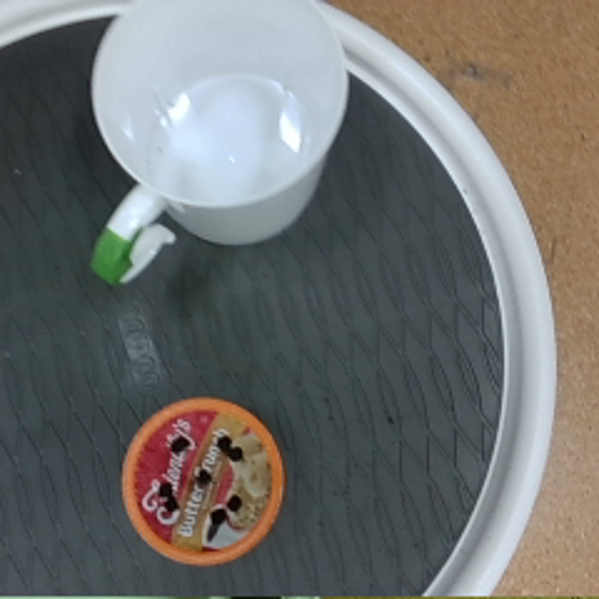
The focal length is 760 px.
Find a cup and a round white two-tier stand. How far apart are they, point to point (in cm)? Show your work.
Cup: pixel (218, 121), depth ~ 29.1 cm
Round white two-tier stand: pixel (530, 350), depth ~ 27.3 cm
Gap across the image ~ 14.1 cm
Depth gap = 29.1 - 27.3 = 1.8 cm
Total distance = sqrt(gap across the image**2 + depth gap**2) = sqrt(14.1**2 + 1.8**2) = 14.2 cm
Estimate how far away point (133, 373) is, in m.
0.289
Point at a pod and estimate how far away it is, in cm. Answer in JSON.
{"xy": [200, 487], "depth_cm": 24.1}
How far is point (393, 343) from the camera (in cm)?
28.6
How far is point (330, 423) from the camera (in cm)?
28.3
